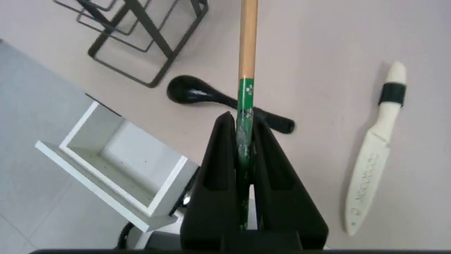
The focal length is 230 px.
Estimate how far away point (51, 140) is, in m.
1.133
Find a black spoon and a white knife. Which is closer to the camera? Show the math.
Black spoon: pixel (197, 92), depth ≈ 27.2 cm
White knife: pixel (372, 169), depth ≈ 24.1 cm
Depths: 24.1 < 27.2
Closer to the camera: white knife
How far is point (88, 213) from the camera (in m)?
1.042
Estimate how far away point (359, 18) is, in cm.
31.0
